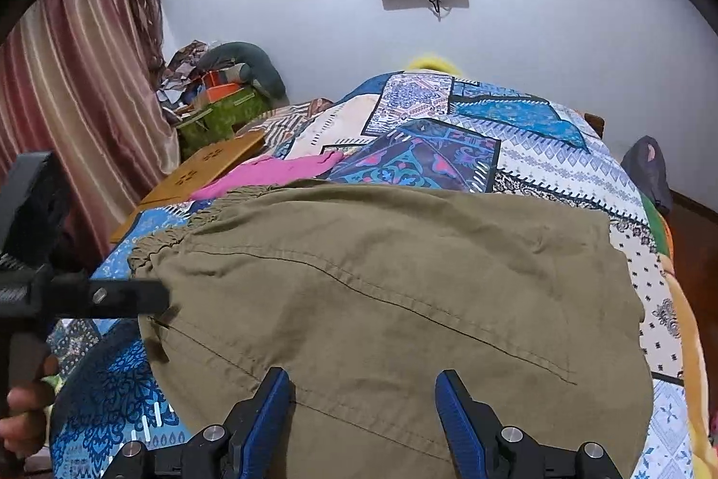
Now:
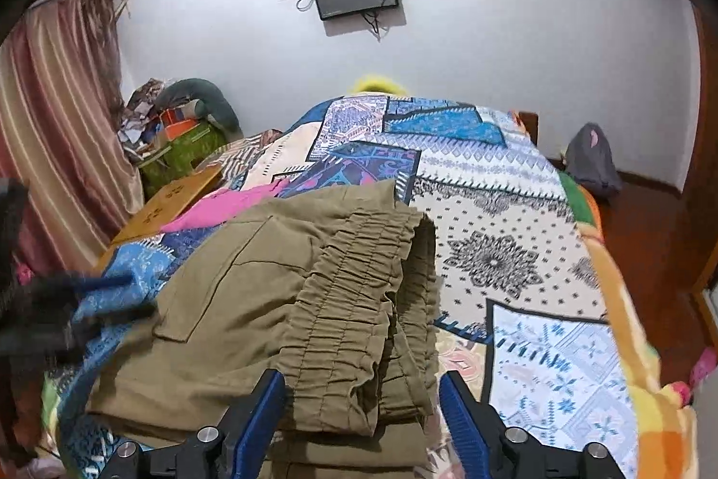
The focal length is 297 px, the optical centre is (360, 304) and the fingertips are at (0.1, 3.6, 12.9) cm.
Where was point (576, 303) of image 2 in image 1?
[657, 355]
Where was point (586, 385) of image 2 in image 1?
[661, 456]
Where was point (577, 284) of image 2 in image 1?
[660, 331]
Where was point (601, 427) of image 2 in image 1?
out of view
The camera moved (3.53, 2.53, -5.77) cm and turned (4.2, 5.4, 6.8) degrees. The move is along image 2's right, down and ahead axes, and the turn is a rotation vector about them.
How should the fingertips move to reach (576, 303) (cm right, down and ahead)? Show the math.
Match in image 1: (657, 355)
Lens distortion: too large to triangulate
Depth by eye ≈ 22.7 cm
Right of the camera ≈ 20.4 cm
Down from the camera ≈ -0.1 cm
From the fingertips = (right, down, depth) − fingertips = (20.4, -0.1, 22.7) − (0.1, 3.6, 12.9) = (20.3, -3.7, 9.8) cm
Is that point where the fingertips would close? no
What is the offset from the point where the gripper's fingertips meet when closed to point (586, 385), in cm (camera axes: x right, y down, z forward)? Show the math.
Match in image 1: (661, 456)
Lens distortion: too large to triangulate
Depth by eye ≈ 16.7 cm
Right of the camera ≈ 16.8 cm
Down from the camera ≈ 6.0 cm
From the fingertips = (right, down, depth) − fingertips = (16.8, 6.0, 16.7) − (0.1, 3.6, 12.9) = (16.7, 2.4, 3.8) cm
Is that point where the fingertips would close? no
